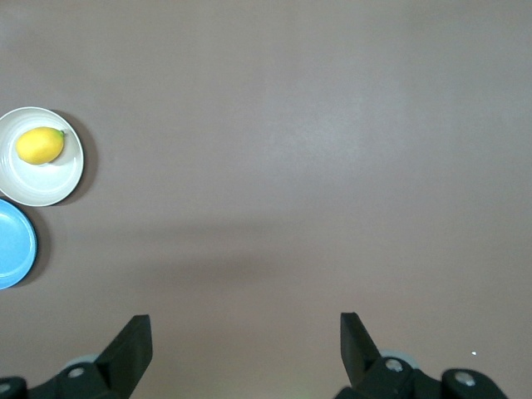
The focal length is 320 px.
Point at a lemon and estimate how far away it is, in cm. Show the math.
Location: (39, 145)
Edge pixels: (39, 127), (39, 164)
Apparent span = 164 - 127 = 37 px
Physical span: about 7.0 cm
Depth = focal length * physical span / apparent span = 320 * 7.0 / 37 = 60.5 cm
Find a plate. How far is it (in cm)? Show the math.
Location: (30, 184)
Edge pixels: (41, 108), (41, 205)
Apparent span = 205 - 108 = 97 px
Physical span: about 19.7 cm
Depth = focal length * physical span / apparent span = 320 * 19.7 / 97 = 65.0 cm
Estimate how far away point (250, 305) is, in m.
0.68
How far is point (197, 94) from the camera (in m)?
0.64
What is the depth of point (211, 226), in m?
0.67
